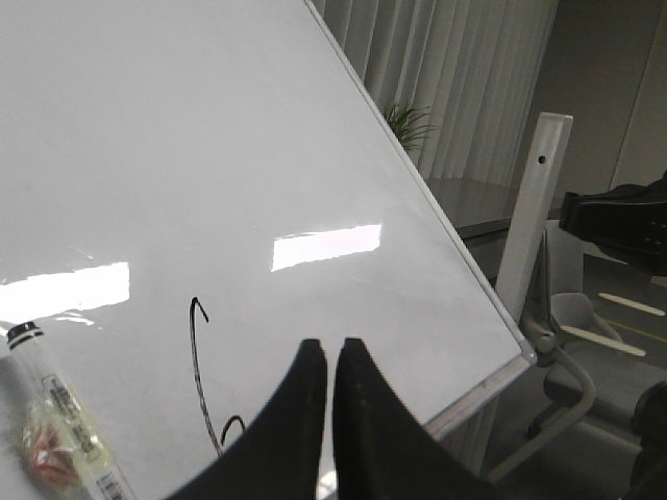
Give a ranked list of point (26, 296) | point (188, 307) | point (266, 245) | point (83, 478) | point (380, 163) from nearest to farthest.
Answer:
point (83, 478) → point (26, 296) → point (188, 307) → point (266, 245) → point (380, 163)

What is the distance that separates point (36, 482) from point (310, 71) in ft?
1.79

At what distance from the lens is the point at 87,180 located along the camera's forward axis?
35.0 cm

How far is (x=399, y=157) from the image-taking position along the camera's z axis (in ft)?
2.32

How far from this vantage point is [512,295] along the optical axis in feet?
2.18

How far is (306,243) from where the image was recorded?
0.47 m

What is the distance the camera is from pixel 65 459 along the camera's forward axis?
235 millimetres

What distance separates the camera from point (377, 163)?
0.66 meters

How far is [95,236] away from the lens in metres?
0.33

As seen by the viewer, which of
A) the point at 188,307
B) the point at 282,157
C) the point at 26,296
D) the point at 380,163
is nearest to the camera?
the point at 26,296

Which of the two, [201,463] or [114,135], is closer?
[201,463]

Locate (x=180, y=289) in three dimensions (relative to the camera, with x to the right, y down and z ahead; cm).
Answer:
(-10.5, 4.1, 35.2)

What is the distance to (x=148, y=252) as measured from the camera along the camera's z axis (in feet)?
1.15

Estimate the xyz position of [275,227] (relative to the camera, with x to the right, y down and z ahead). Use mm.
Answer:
(-52, -1, 453)

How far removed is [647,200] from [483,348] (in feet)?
0.93

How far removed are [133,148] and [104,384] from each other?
185 millimetres

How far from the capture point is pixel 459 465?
2.77 inches

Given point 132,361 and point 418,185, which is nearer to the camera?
point 132,361

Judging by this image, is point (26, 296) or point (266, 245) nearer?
point (26, 296)

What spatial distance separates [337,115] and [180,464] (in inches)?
18.27

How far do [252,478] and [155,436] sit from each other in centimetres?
25.3

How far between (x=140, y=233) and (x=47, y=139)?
0.284 feet

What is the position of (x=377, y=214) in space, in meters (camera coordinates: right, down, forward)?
(0.050, -0.017, 0.582)
